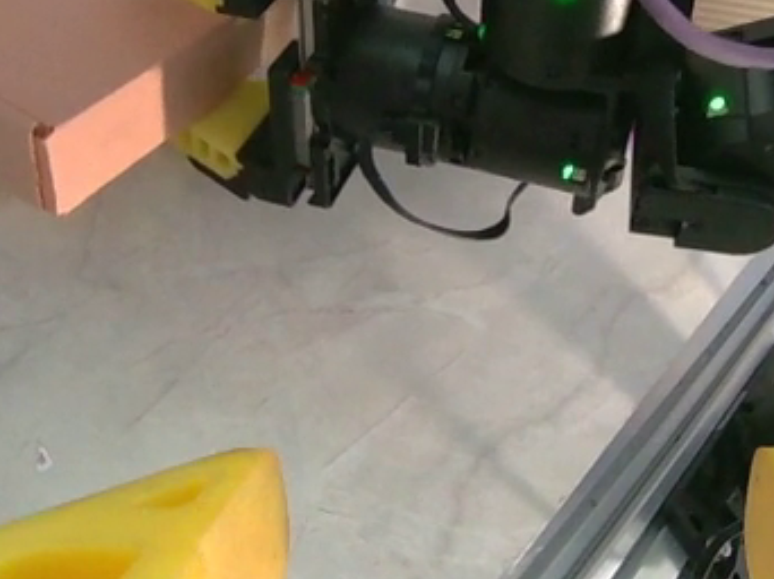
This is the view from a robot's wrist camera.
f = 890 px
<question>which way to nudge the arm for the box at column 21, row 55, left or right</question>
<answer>left</answer>
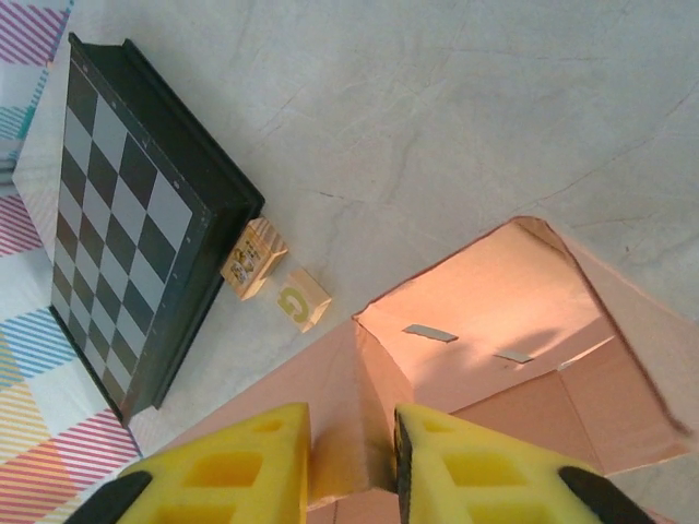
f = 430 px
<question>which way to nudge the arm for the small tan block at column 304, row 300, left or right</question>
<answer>left</answer>
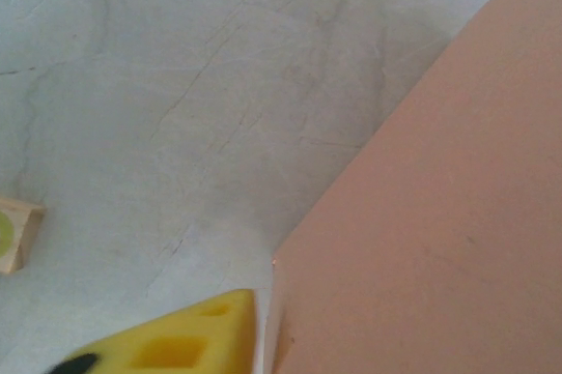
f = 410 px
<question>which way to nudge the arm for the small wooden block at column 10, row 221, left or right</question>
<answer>left</answer>
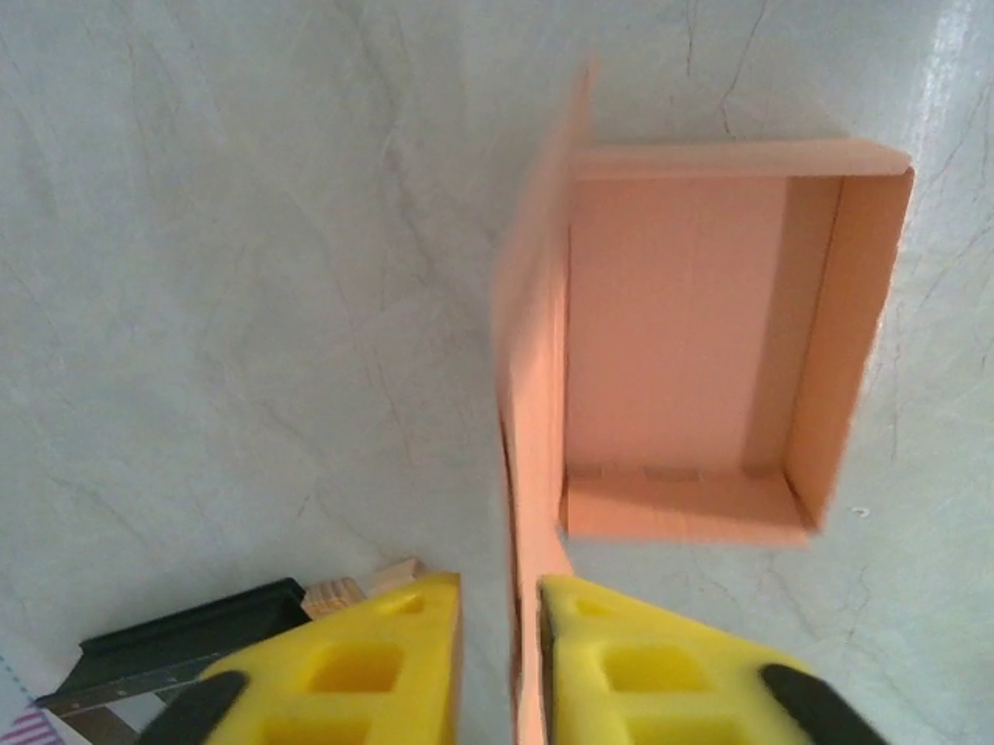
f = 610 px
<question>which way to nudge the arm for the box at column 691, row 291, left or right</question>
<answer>right</answer>
